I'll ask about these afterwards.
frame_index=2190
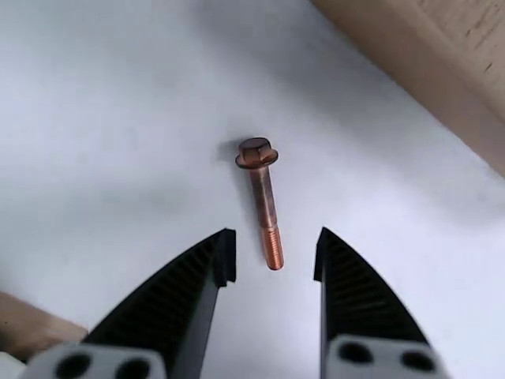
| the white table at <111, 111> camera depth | 17.5cm |
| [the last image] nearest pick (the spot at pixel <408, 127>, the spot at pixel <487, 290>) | the spot at pixel <408, 127> |
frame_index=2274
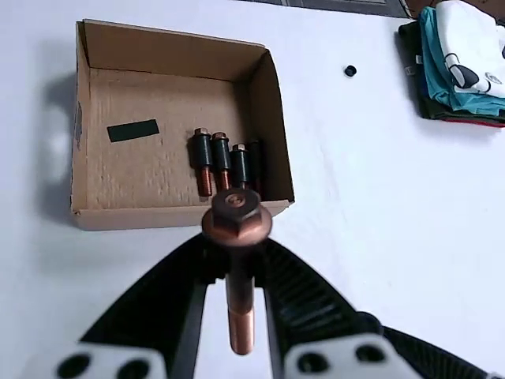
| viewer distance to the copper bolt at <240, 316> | 14.3cm |
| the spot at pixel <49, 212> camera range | 33.9cm |
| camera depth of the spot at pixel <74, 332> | 30.8cm |
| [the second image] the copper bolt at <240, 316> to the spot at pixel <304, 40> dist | 48.5cm |
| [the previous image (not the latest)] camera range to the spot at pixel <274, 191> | 19.7cm |
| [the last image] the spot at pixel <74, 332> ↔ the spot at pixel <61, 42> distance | 31.6cm |
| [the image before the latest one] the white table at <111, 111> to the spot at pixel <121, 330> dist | 12.1cm |
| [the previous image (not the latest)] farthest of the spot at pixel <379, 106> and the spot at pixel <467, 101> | the spot at pixel <379, 106> |
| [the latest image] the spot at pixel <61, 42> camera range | 41.1cm |
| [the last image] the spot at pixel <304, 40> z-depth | 53.5cm |
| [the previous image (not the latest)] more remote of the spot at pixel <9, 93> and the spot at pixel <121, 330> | the spot at pixel <9, 93> |
